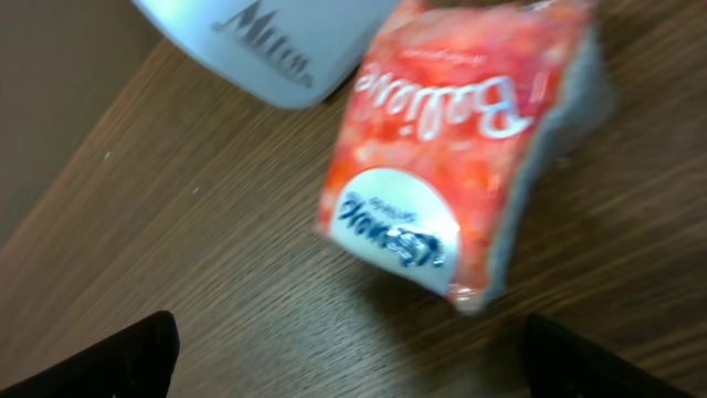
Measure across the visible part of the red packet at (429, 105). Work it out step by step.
Real span ≈ 4.9 cm
Edge pixels: (361, 69), (543, 165)
Apparent span = √((543 - 361)² + (165 - 69)²) = 206 px
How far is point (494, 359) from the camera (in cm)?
10.3
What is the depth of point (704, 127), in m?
0.086
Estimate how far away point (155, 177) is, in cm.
20.0
